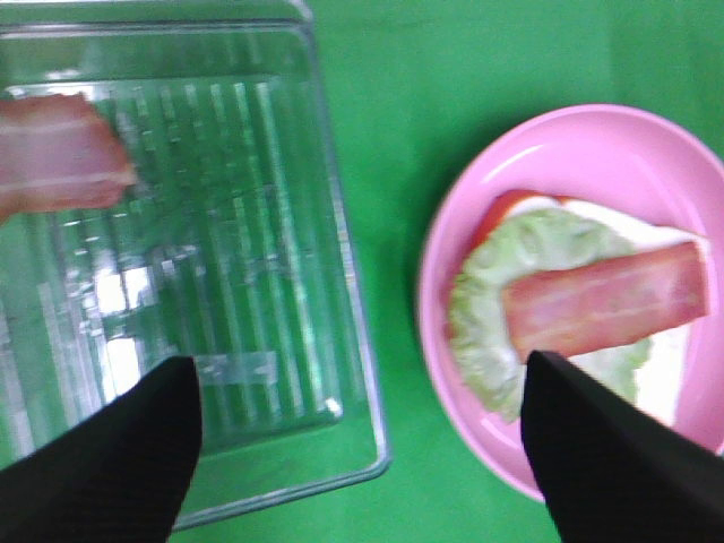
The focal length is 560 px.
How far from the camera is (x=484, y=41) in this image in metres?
0.298

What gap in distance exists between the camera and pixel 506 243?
27.0cm

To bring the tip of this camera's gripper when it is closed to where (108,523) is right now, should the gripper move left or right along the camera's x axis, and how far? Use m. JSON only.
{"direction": "left", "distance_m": 0.035}

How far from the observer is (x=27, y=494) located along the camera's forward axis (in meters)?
0.070

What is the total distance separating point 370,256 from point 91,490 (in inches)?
8.22

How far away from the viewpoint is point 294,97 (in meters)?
0.264

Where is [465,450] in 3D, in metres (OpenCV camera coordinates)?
(0.055, 0.107, 0.293)

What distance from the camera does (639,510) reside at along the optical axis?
77 mm

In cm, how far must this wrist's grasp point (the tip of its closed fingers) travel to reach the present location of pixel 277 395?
15.3

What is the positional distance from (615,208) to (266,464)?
22.7 centimetres

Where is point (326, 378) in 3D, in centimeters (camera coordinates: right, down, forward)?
(-1.6, 6.4, 27.0)

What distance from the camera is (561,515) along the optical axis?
103 millimetres

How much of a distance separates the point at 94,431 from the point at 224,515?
0.146 meters

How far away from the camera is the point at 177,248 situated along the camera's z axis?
0.250 metres

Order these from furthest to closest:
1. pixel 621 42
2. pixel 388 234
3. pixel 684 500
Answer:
pixel 621 42 → pixel 388 234 → pixel 684 500

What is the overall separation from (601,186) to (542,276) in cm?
7.4

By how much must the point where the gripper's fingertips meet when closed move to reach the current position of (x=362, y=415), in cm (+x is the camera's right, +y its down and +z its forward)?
(0.1, 5.2, 15.6)

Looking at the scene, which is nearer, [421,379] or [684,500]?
[684,500]

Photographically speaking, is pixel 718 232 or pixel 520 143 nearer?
pixel 520 143

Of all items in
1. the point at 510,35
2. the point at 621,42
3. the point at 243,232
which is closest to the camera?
the point at 243,232

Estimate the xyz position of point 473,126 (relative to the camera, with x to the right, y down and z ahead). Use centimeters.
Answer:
(6.0, -6.3, 29.4)

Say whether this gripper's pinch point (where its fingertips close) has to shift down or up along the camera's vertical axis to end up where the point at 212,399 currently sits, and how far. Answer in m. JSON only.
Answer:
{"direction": "down", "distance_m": 0.038}

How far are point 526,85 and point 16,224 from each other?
255mm

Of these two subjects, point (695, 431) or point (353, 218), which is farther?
point (695, 431)

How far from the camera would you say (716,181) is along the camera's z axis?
30.4cm

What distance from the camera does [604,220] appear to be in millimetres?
289

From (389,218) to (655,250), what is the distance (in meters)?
0.141
